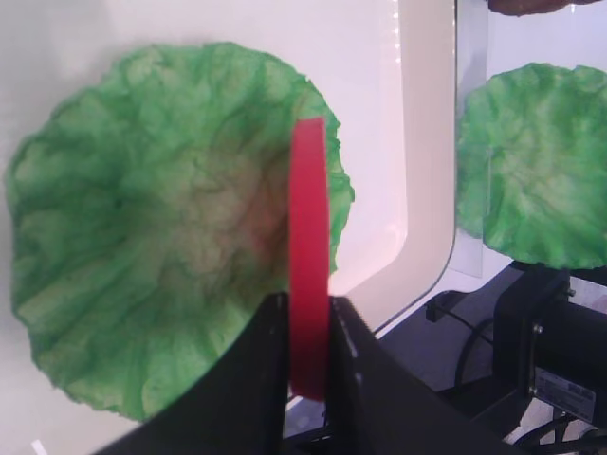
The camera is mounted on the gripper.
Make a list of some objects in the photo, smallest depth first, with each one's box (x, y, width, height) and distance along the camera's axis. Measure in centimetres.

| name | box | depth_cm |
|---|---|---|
| green lettuce leaf | [6, 44, 348, 376] | 13.8 |
| white plastic tray | [0, 0, 454, 455] | 22.2 |
| green lettuce leaf | [457, 64, 150, 204] | 26.1 |

